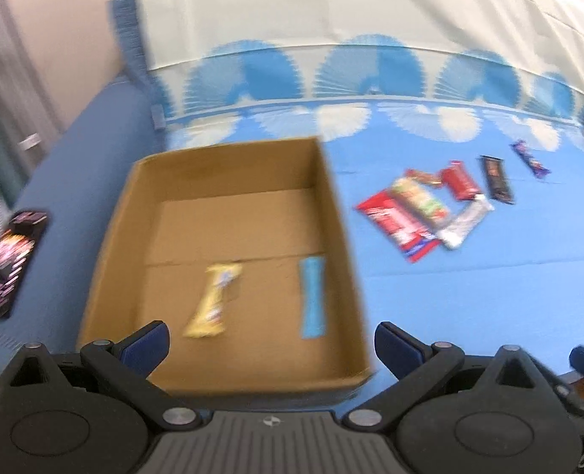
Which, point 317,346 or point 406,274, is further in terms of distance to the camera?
point 406,274

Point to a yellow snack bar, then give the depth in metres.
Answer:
[213, 301], 0.369 metres

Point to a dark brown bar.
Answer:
(496,178)

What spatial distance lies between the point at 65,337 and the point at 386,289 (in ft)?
1.413

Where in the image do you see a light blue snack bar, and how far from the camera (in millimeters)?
[313, 297], 393 millimeters

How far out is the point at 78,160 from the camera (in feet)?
1.409

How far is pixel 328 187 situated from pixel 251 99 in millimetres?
393

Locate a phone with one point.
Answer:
(12, 261)

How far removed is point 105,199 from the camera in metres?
0.427

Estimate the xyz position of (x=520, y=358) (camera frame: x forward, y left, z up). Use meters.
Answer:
(0.074, -0.073, -0.037)

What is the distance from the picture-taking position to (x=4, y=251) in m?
0.284

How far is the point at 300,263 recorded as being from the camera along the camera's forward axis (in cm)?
43.4

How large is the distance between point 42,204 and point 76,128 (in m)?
0.223

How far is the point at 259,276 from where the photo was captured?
1.396ft

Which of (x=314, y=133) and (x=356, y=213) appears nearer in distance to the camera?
(x=356, y=213)

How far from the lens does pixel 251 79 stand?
64.8 cm

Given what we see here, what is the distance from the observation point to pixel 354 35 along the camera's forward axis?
59.0 centimetres

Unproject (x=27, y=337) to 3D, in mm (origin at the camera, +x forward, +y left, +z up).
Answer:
(250, 297, -112)

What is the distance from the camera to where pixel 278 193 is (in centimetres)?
52.0

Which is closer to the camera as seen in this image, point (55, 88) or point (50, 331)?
point (50, 331)

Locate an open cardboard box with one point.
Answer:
(119, 235)

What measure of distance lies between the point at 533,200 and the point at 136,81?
0.913m

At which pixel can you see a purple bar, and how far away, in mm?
[529,158], 570 mm
